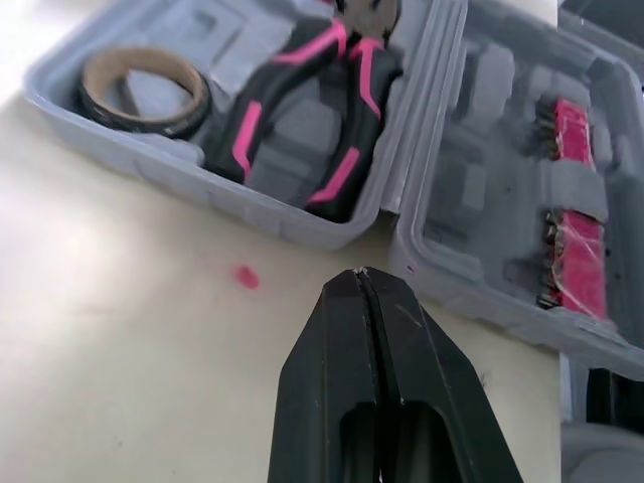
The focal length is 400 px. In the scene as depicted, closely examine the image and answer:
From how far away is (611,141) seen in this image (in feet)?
0.639

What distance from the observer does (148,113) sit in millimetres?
133

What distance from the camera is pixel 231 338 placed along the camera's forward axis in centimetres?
11.9

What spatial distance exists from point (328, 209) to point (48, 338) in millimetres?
89

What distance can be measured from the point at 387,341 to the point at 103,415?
8.3 cm

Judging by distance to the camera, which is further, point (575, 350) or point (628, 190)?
point (628, 190)

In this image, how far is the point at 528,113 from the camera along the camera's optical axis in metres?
0.194

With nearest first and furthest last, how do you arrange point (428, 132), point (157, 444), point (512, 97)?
point (157, 444), point (428, 132), point (512, 97)

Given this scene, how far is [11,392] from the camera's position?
0.099 m

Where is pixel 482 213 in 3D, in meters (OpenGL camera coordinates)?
(0.061, 0.012, -0.154)

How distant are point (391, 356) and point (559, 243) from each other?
0.120m

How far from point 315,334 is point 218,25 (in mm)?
149

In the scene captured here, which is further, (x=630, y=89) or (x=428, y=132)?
(x=630, y=89)

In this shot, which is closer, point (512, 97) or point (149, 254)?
point (149, 254)

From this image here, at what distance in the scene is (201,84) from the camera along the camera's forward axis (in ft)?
0.464

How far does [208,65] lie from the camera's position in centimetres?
15.1

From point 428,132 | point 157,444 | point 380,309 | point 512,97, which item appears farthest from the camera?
point 512,97

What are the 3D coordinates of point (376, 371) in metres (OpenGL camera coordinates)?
(0.008, -0.020, -0.061)

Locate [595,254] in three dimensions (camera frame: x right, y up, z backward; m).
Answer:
(0.103, -0.004, -0.151)

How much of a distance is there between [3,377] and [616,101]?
0.953 feet

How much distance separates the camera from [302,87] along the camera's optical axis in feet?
0.531

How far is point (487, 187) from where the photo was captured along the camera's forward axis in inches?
6.39

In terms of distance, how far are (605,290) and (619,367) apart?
0.088ft
